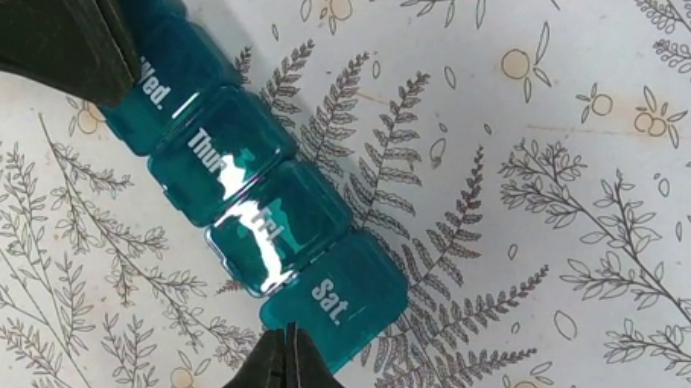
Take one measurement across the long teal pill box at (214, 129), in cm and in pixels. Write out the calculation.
Physical size: about 4.0 cm
Opposite edges: (154, 177), (255, 97)
Apparent size = sqrt((255 - 154)^2 + (177 - 97)^2) = 129 px
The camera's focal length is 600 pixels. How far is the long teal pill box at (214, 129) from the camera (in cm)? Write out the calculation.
Depth = focal length * physical size / apparent size = 600 * 4.0 / 129 = 18.6 cm
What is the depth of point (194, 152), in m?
0.182
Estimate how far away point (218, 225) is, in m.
0.185
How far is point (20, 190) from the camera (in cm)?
22.8
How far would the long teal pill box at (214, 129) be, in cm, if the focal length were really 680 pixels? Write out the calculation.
Depth = focal length * physical size / apparent size = 680 * 4.0 / 129 = 21.1 cm
